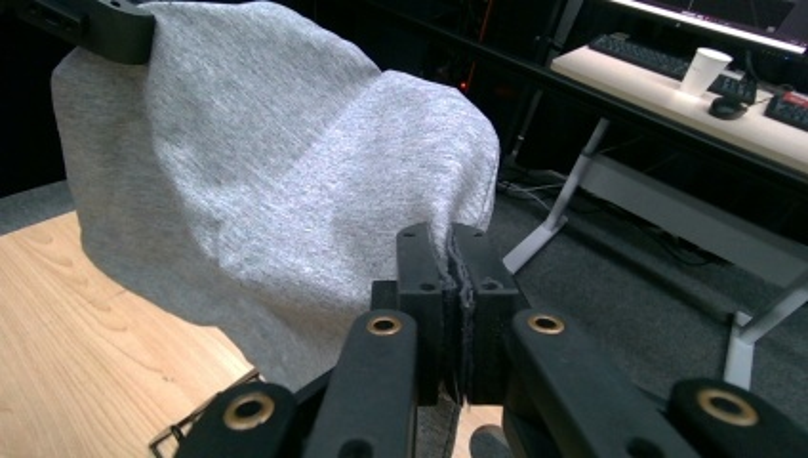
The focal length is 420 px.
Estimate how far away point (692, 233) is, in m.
1.377
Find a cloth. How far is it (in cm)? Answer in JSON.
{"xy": [262, 153], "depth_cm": 17.1}
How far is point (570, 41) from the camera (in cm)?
149.4
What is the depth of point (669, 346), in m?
1.347
